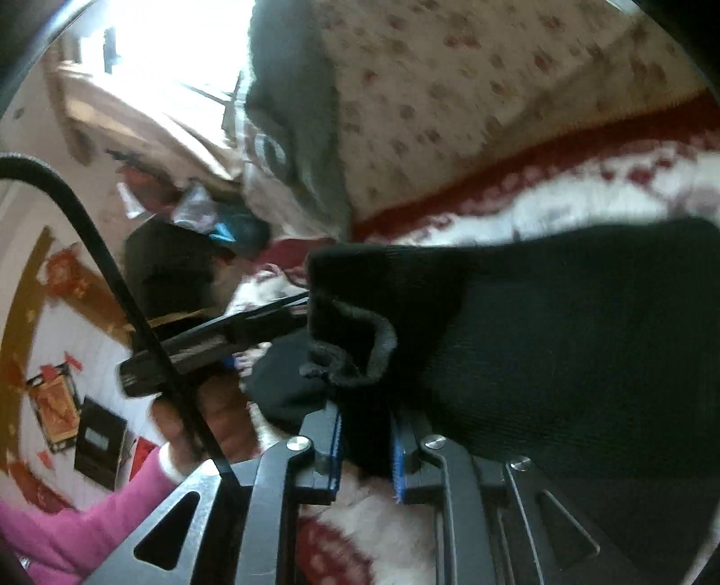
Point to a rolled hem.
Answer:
(356,342)

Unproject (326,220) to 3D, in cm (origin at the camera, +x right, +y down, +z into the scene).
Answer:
(-8.1, -21.7, 58.7)

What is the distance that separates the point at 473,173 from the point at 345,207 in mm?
281

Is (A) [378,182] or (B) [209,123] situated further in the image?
(B) [209,123]

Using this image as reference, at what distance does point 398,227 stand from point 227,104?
1.189m

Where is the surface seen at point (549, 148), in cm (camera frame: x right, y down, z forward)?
(19.8, -18.0, 20.3)

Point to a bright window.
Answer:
(180, 45)

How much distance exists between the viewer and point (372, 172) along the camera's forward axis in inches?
17.39

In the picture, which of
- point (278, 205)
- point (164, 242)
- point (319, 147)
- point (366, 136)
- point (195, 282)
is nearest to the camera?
point (164, 242)

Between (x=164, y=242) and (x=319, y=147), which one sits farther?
(x=319, y=147)

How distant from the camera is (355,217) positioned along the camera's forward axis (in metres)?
0.539

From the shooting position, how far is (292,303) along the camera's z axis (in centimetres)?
15.0

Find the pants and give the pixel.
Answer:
(563, 338)

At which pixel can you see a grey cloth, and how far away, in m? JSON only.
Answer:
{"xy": [297, 113], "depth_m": 0.434}

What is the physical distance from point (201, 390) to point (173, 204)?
4.557 feet

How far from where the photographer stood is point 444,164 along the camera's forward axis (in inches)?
13.33

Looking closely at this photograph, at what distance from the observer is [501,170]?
0.852 ft

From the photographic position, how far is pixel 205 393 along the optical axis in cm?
15.7

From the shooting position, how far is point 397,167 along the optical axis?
0.399 m

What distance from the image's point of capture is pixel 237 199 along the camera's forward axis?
3.427ft

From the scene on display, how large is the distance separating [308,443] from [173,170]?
4.663ft
